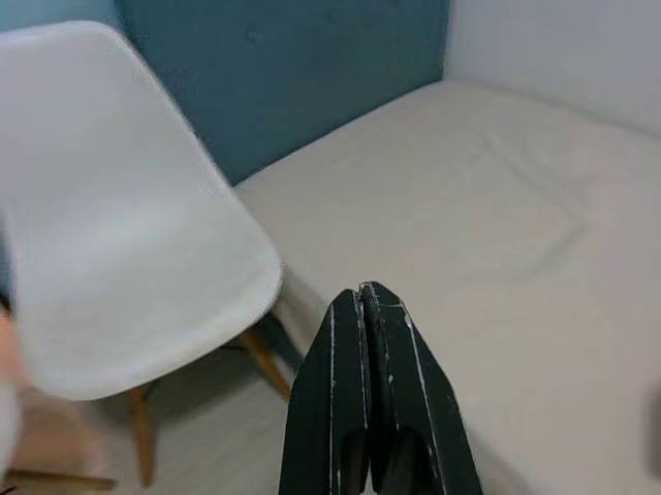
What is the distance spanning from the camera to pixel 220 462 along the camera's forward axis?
94.3 centimetres

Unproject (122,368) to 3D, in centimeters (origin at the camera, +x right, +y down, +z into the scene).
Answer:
(-32.6, 18.9, 64.8)

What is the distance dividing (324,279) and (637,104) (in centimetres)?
79.3

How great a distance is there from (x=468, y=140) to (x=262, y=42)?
493mm

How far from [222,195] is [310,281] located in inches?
10.90

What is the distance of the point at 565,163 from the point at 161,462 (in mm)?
1097

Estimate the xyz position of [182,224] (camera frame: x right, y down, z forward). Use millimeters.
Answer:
(-303, -45, 843)

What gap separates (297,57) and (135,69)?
328mm

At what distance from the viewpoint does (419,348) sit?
0.273 feet

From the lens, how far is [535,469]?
479mm

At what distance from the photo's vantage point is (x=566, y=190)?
0.823m

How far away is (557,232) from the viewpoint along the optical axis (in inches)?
30.00

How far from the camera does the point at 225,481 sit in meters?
0.913

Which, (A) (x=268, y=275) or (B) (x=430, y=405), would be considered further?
(A) (x=268, y=275)

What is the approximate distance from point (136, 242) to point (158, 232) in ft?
0.145

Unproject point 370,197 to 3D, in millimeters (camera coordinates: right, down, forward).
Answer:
(74, -99, 852)

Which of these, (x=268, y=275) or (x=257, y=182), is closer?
(x=268, y=275)

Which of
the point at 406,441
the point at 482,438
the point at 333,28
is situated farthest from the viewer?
the point at 333,28

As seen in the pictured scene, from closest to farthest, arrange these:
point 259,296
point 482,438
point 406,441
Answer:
point 406,441 < point 482,438 < point 259,296

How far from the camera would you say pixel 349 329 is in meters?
0.082

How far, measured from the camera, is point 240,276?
2.488 feet

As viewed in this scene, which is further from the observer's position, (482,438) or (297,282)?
(297,282)

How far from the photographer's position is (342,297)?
0.096 metres
